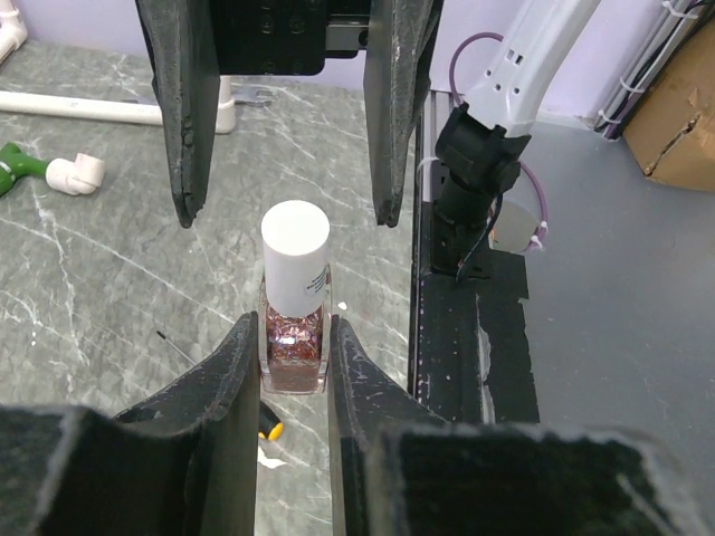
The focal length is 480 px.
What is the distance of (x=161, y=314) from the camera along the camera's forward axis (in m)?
0.48

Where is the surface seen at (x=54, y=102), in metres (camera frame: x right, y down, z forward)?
(-0.416, -0.228, 0.627)

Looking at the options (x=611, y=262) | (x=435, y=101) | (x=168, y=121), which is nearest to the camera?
(x=168, y=121)

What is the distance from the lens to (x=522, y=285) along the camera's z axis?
56.4cm

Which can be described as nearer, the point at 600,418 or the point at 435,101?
the point at 600,418

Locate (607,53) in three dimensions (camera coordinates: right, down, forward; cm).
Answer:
(36.8, -31.8, 74.0)

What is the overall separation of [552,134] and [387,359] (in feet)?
1.63

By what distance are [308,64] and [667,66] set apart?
74.0 centimetres

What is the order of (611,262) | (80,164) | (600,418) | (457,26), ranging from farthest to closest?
(457,26)
(611,262)
(80,164)
(600,418)

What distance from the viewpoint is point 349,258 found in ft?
1.84

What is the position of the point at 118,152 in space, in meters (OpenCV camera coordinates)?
(-0.317, -0.154, 0.616)

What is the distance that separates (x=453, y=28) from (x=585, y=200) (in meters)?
0.32

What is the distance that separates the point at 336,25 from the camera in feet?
0.56

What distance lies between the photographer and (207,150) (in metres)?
0.13

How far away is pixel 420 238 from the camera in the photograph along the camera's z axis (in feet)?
1.95

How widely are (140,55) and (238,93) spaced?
0.20 meters

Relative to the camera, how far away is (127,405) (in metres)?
0.41

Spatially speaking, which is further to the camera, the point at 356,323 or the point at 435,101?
the point at 435,101

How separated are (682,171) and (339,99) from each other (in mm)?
503

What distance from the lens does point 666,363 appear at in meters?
0.53

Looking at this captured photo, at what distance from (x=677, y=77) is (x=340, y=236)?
528 millimetres

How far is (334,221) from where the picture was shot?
0.59 metres

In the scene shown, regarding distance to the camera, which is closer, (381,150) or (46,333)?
(381,150)
